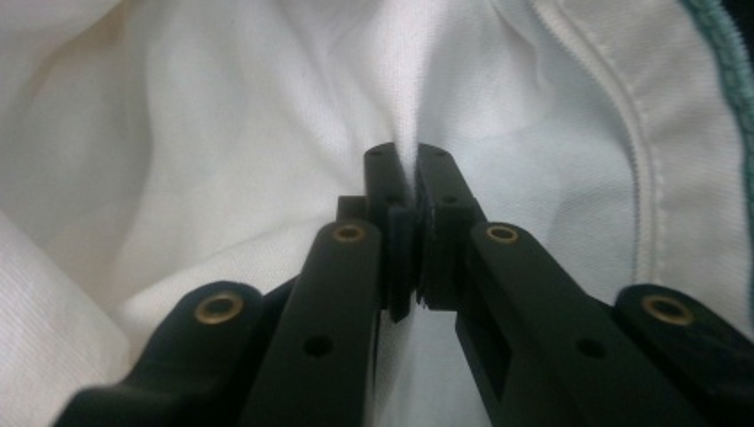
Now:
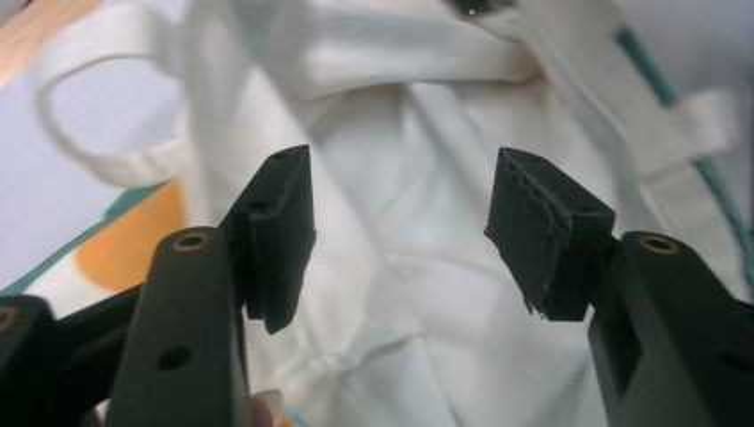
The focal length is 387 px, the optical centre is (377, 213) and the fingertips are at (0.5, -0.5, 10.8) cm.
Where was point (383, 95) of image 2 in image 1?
[98, 47]
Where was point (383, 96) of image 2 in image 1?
[97, 50]
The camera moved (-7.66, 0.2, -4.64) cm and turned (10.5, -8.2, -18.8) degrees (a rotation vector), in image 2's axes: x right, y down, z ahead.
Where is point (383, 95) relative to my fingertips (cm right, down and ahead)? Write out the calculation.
Same point in image 1: (98, 47)
Lens distortion: small
With the camera's turn undone = (98, 47) rotated by (-10.5, 8.2, 18.8) degrees = (236, 74)
Parallax in x = 236 − 383 = -147 px
Pixels from centre = 236 − 377 = -141 px
Depth = (focal length × move right − pixels from centre × move ahead) / parallax = (387 × (-7.66) − (-141) × (-4.64)) / (-147) = (-2964.42 − 654.24) / (-147) = -3618.66 / (-147) = 24.6 cm
Right of the camera = (x − centre x) × depth / focal length = (383 − 377) × 24.6 / 387 = 0.4 cm
Down from the camera = (y − centre y) × depth / focal length = (95 − 213) × 24.6 / 387 = -7.5 cm
Offset = (right, down, depth) − fingertips = (0.4, -7.5, 24.6) − (0.5, -0.5, 10.8) = (-0.1, -7.0, 13.8) cm
Would closing now pinch that exact spot? no
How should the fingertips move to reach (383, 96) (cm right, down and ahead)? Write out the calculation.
Same point in image 1: (97, 50)
Lens distortion: small
With the camera's turn undone = (97, 50) rotated by (-10.5, 8.2, 18.8) degrees = (234, 76)
Parallax in x = 234 − 383 = -149 px
Pixels from centre = 234 − 377 = -143 px
Depth = (focal length × move right − pixels from centre × move ahead) / parallax = (387 × (-7.66) − (-143) × (-4.64)) / (-149) = (-2964.42 − 663.52) / (-149) = -3627.94 / (-149) = 24.3 cm
Right of the camera = (x − centre x) × depth / focal length = (383 − 377) × 24.3 / 387 = 0.4 cm
Down from the camera = (y − centre y) × depth / focal length = (96 − 213) × 24.3 / 387 = -7.3 cm
Offset = (right, down, depth) − fingertips = (0.4, -7.3, 24.3) − (0.5, -0.5, 10.8) = (-0.1, -6.8, 13.5) cm
Would closing now pinch that exact spot? no
